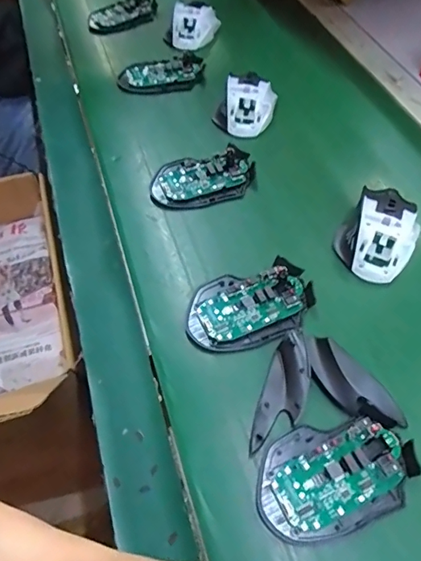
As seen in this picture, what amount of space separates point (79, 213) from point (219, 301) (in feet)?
0.568

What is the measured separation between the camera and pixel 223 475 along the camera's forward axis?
31.5 cm

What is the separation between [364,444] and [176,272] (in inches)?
8.48

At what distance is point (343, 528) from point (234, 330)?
0.163 meters

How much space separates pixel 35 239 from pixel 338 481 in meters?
0.620

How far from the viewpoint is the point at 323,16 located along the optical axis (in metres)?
0.733

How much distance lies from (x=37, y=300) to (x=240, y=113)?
0.377 meters

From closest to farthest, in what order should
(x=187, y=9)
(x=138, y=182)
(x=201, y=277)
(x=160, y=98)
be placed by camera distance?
(x=201, y=277)
(x=138, y=182)
(x=160, y=98)
(x=187, y=9)

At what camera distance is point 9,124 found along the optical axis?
31.93 inches

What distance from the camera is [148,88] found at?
58.7cm

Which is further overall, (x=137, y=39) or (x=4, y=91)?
(x=4, y=91)

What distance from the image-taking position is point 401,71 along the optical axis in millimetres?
627

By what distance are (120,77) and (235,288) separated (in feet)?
1.203

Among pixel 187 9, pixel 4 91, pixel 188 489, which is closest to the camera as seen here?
pixel 188 489

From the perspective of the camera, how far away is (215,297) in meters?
0.394

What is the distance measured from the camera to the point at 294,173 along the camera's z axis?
0.492 m

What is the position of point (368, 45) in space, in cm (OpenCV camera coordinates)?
(24.3, -36.2, 67.7)

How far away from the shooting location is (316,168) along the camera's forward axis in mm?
502

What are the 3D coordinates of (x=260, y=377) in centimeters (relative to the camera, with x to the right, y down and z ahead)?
(4.1, 7.8, 35.4)

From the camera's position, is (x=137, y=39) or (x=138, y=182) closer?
(x=138, y=182)

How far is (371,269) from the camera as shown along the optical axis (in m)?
0.413

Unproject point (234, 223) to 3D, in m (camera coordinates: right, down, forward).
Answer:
(0.025, -0.059, 0.458)

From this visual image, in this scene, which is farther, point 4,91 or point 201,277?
point 4,91
